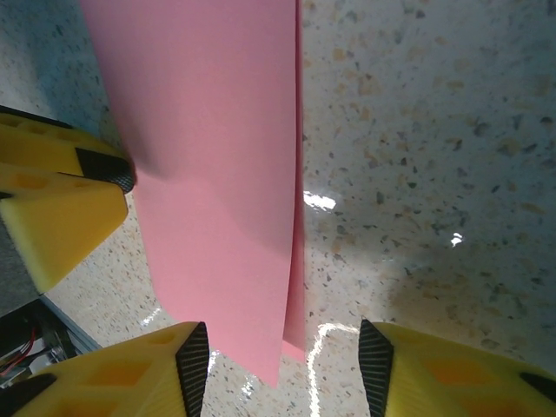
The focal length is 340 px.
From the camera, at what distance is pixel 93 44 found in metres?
0.135

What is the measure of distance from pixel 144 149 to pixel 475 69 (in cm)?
12.2

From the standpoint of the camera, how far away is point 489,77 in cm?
6.3

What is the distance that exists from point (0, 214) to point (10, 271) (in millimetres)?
20

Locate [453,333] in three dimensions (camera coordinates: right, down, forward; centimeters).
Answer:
(4.5, 3.1, 8.7)

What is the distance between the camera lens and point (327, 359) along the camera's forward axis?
12.2 centimetres

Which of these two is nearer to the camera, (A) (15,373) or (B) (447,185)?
(B) (447,185)

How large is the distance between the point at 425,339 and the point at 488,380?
0.65 inches

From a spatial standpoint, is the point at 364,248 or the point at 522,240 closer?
the point at 522,240

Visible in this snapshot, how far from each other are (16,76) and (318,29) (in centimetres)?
20.0

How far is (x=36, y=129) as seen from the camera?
0.474 feet

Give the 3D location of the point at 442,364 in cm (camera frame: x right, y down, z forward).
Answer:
(3.3, 3.1, 6.9)

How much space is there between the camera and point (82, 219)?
0.116 m

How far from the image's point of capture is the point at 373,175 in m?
0.084

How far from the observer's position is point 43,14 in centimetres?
14.9

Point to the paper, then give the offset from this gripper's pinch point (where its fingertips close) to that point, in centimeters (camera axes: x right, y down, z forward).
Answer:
(209,174), offset (-2.6, -4.8, 2.9)

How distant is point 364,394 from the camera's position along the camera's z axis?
0.385 feet

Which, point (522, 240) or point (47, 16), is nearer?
point (522, 240)
